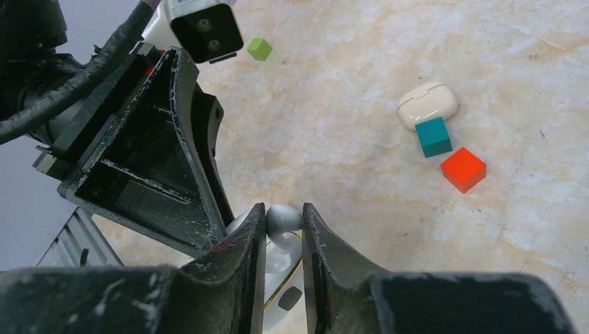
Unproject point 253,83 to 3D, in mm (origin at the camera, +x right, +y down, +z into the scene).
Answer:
(-67, -139, 485)

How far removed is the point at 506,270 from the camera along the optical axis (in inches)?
8.98

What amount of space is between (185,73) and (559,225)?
28.5 centimetres

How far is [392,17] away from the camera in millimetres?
395

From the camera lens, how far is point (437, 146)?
0.908ft

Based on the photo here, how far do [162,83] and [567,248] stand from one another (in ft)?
0.975

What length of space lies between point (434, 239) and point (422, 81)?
0.175 metres

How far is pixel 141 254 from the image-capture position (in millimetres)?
447

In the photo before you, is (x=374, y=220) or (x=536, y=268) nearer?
(x=536, y=268)

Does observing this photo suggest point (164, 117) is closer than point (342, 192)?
Yes

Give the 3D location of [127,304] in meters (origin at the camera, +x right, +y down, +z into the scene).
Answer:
(-0.017, 0.014, 0.031)

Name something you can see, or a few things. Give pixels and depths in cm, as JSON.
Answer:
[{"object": "orange-red cube", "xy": [462, 169], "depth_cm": 25.0}, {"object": "closed cream rounded case", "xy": [426, 104], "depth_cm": 29.3}, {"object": "teal cube", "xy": [433, 136], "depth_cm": 27.4}, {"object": "green cube", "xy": [260, 47], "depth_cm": 48.2}, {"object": "wireless bluetooth earbuds", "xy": [283, 218], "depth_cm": 13.8}]

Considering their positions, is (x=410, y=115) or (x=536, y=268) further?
(x=410, y=115)

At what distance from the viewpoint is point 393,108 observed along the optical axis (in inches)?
13.27

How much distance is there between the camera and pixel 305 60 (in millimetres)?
445

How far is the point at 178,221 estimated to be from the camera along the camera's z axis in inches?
5.83

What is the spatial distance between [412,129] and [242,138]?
9.45 inches

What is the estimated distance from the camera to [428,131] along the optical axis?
27.9 cm
